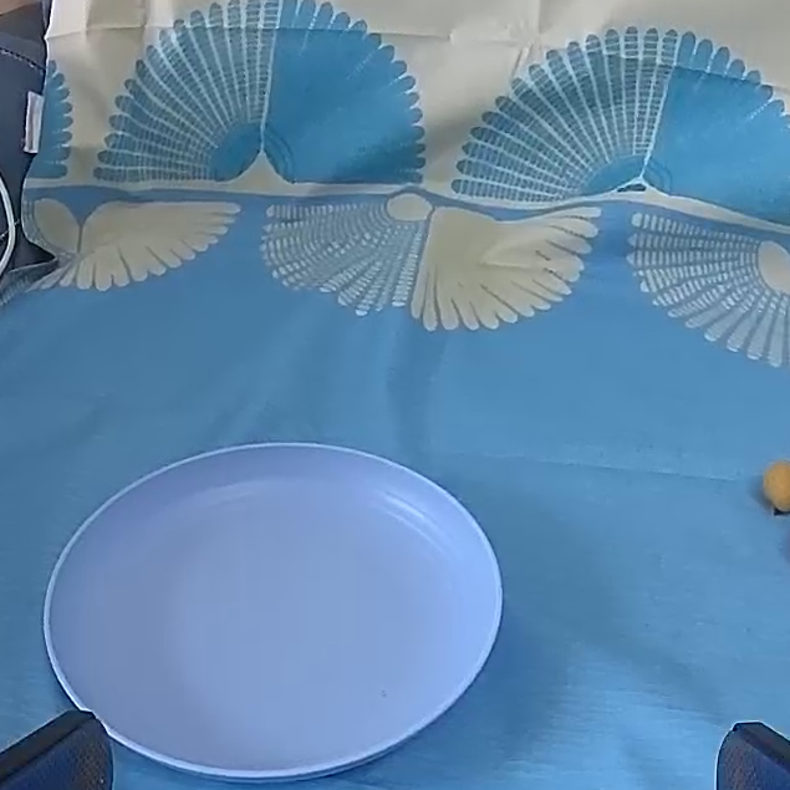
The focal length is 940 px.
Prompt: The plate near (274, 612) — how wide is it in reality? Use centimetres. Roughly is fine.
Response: 19

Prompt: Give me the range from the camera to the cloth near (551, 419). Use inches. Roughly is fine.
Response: 20

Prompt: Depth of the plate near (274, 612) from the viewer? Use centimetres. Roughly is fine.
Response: 40

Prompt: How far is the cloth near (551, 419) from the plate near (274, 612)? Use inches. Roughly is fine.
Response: 8

